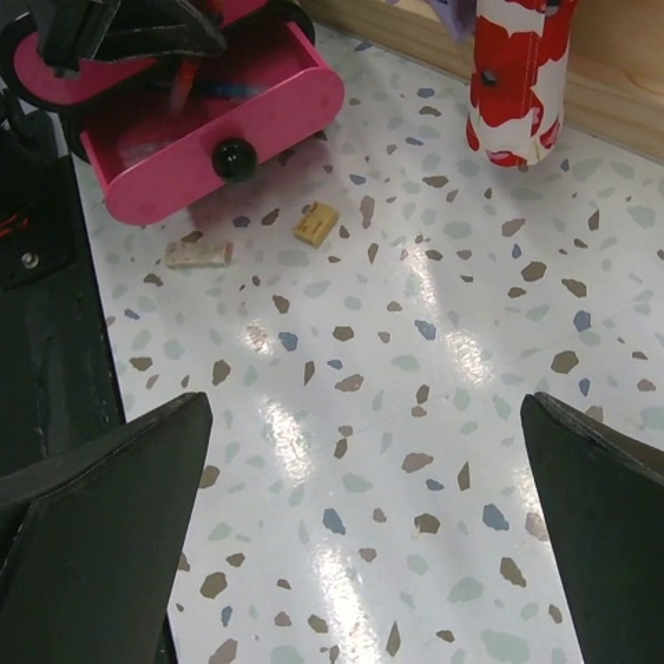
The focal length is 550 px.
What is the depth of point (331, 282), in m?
0.42
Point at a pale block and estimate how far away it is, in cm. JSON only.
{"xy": [198, 253], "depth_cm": 44.0}
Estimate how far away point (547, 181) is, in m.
0.42
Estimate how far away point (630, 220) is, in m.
0.39
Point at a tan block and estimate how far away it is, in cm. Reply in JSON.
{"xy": [317, 223], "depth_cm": 42.9}
